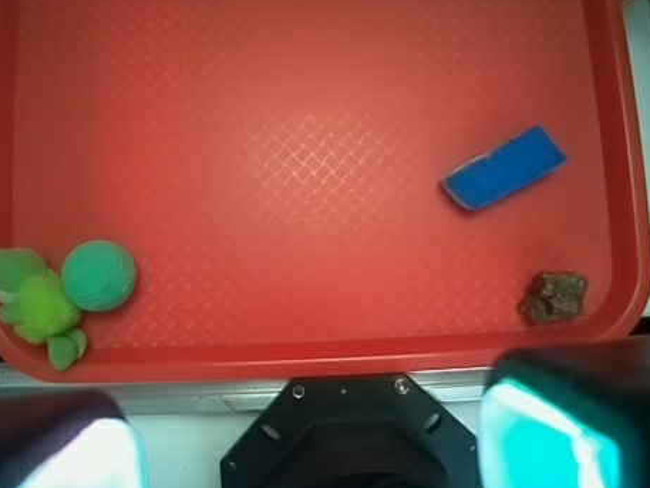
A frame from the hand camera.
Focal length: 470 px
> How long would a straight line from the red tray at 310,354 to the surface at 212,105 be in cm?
16.5 cm.
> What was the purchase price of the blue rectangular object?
Cannot be determined from the photo.
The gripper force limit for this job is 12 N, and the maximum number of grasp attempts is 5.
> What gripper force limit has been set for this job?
The gripper force limit is 12 N.
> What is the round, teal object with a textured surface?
A ball.
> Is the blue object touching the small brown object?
No, the blue object is not touching the brown object.
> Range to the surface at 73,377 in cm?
27.0 cm.
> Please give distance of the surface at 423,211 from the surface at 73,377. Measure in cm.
23.5 cm.
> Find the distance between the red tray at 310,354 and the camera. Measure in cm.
27.3 cm.
